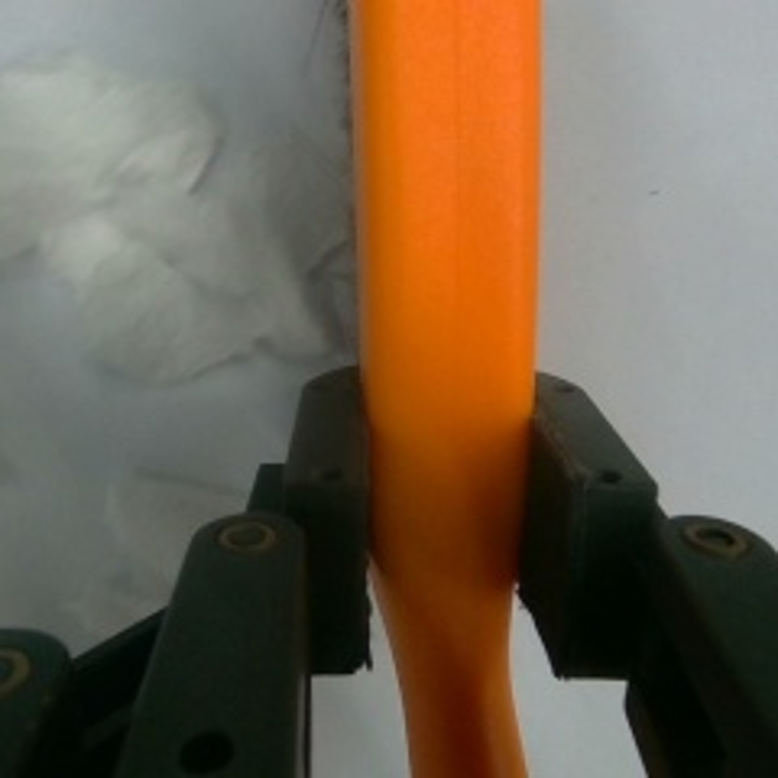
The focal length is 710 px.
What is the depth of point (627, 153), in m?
0.17
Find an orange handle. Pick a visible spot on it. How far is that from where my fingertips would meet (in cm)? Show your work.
Where the fingertips would meet: pixel (430, 429), depth ≈ 11.2 cm
Orange handle: pixel (445, 53), depth ≈ 7.8 cm
Forward = object depth - fingertip depth = 7.8 - 11.2 = -3.4 cm
Right of the fingertips ≈ -0.1 cm
Down from the fingertips ≈ -4.4 cm
Straight-line distance = sqrt(forward^2 + right^2 + down^2) = sqrt((-3.4)^2 + (-0.1)^2 + (-4.4)^2) = 5.6 cm
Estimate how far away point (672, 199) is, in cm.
17.1
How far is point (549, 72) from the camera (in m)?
0.16
